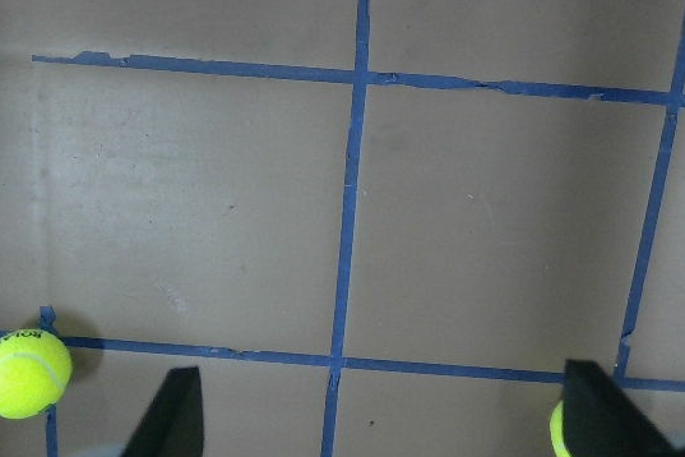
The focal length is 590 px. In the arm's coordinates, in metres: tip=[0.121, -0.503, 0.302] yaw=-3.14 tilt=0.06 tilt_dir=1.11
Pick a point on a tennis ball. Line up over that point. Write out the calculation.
Tennis ball: at (23, 370)
Spot straight below the gripper: (360, 174)
Gap right in the picture ≈ -0.257 m
Gap up in the picture ≈ -0.138 m
Picture right, in the arm's axes = (cos(yaw), sin(yaw)) = (cos(-3.14), sin(-3.14)) = (-1.000, -0.002)
Picture up, in the arm's axes = (-sin(yaw), cos(yaw)) = (0.002, -1.000)
Move = gap right × picture right + gap up × picture up = -0.257 × (-1.000, -0.002) + (-0.138) × (0.002, -1.000) = (0.257, 0.139) m
Target = tip + move = (0.121, -0.503) + (0.257, 0.139) = (0.378, -0.364) m
Distance to move = √(0.257² + 0.139²) = 0.292 m
Lined up to begin with (within 0.02 m)? 0.292 ≥ 0.02, so no
